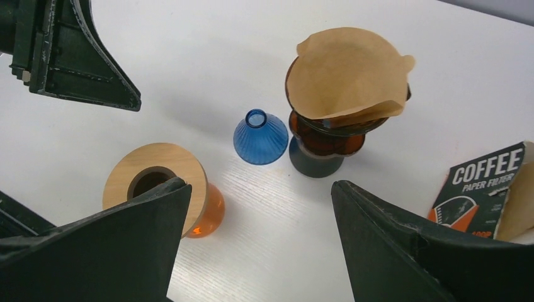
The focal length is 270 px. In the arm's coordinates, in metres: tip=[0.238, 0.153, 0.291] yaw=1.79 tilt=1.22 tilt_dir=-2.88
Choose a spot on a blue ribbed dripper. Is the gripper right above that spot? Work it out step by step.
Blue ribbed dripper: pixel (260, 133)
Going straight down, the gripper lands at: (280, 224)
Offset right in the image ≈ -0.028 m
Offset up in the image ≈ 0.131 m
Image right, in the arm's axes = (cos(yaw), sin(yaw)) = (cos(1.79), sin(1.79)) = (-0.217, 0.976)
Image up, in the arm's axes = (-sin(yaw), cos(yaw)) = (-0.976, -0.217)
Move = offset right · image right + offset up · image up = -0.028 · (-0.217, 0.976) + 0.131 · (-0.976, -0.217) = (-0.122, -0.056) m
Target = tip + move = (0.238, 0.153) + (-0.122, -0.056) = (0.116, 0.097) m
Length of the move = √((-0.122)² + (-0.056)²) = 0.134 m
Lined up (within 0.02 m)? 0.134 ≥ 0.02, so no
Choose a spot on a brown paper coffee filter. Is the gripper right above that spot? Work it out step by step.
Brown paper coffee filter: pixel (347, 78)
Going straight down, the gripper lands at: (280, 224)
Offset right in the image ≈ 0.079 m
Offset up in the image ≈ 0.135 m
Image right, in the arm's axes = (cos(yaw), sin(yaw)) = (cos(1.79), sin(1.79)) = (-0.217, 0.976)
Image up, in the arm's axes = (-sin(yaw), cos(yaw)) = (-0.976, -0.217)
Move = offset right · image right + offset up · image up = 0.079 · (-0.217, 0.976) + 0.135 · (-0.976, -0.217) = (-0.149, 0.048) m
Target = tip + move = (0.238, 0.153) + (-0.149, 0.048) = (0.089, 0.201) m
Length of the move = √((-0.149)² + 0.048²) = 0.157 m
Lined up (within 0.02 m)? 0.157 ≥ 0.02, so no
